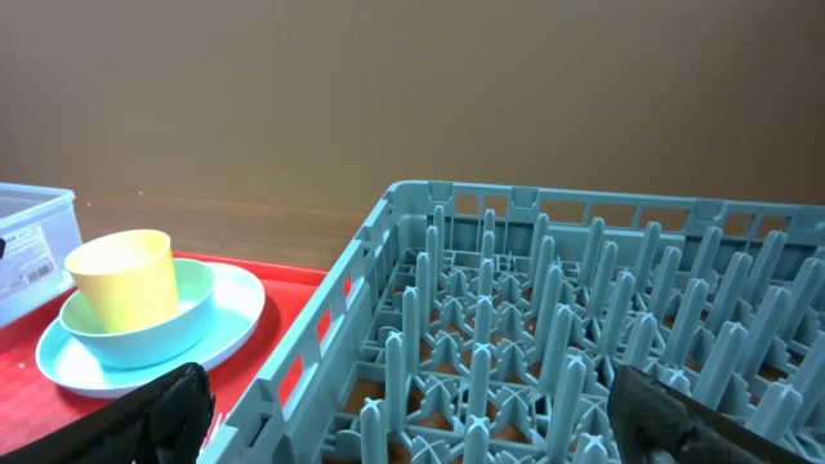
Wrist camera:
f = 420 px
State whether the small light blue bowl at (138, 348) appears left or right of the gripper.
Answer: left
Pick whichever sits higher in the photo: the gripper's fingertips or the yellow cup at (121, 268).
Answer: The yellow cup at (121, 268).
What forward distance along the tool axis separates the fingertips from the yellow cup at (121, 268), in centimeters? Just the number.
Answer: 22.9
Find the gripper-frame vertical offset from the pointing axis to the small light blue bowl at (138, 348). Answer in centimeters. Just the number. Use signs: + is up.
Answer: -14.4
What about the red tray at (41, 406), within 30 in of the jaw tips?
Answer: Yes.
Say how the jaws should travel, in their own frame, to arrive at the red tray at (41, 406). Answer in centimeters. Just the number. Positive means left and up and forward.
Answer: [+27.8, -18.0, +15.6]
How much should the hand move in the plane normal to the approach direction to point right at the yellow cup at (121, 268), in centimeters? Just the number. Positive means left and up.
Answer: [+24.2, -10.2]
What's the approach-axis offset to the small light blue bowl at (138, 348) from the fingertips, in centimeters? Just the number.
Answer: 17.9
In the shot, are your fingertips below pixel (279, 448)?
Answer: No.
